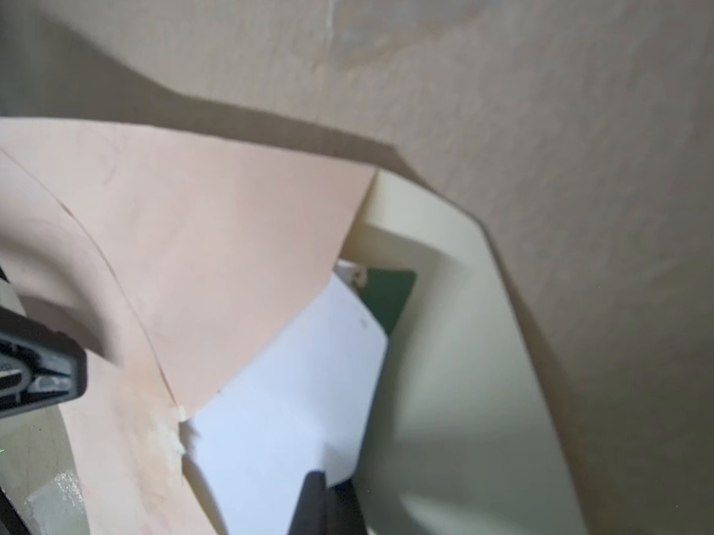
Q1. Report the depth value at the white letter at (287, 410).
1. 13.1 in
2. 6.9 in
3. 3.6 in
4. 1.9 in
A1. 3

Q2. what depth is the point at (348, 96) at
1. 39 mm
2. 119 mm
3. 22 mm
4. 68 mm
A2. 4

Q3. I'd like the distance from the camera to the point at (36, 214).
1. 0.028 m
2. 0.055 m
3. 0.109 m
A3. 3

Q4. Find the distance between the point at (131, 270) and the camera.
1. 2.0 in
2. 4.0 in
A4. 2

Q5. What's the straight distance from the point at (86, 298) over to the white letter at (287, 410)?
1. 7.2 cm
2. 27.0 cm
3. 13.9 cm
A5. 1

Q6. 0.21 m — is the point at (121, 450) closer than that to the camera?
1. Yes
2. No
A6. 1

